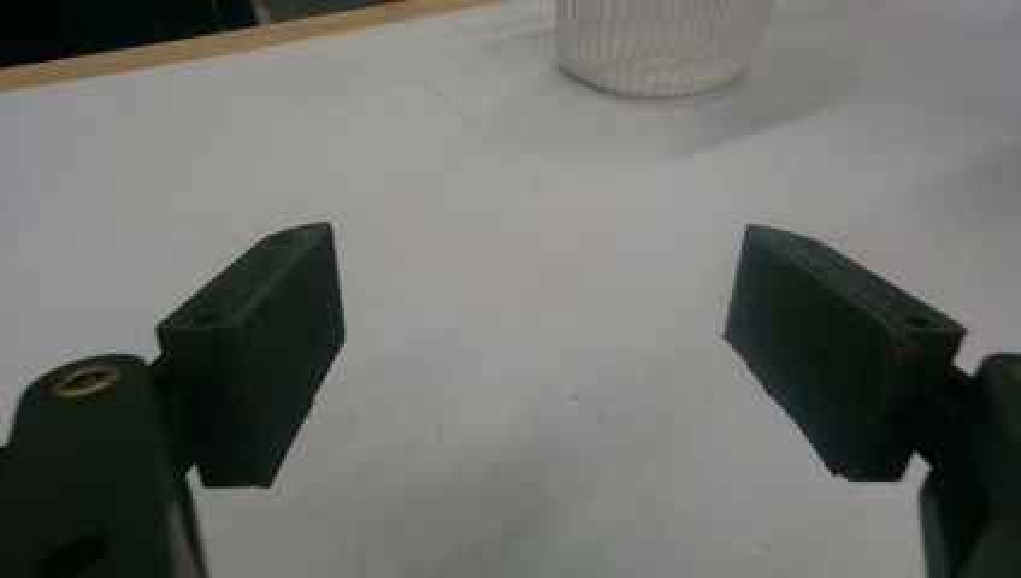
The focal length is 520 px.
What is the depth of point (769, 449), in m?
0.15
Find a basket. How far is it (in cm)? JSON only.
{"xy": [663, 42], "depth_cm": 27.4}
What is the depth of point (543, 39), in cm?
36.1
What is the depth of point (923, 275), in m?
0.20
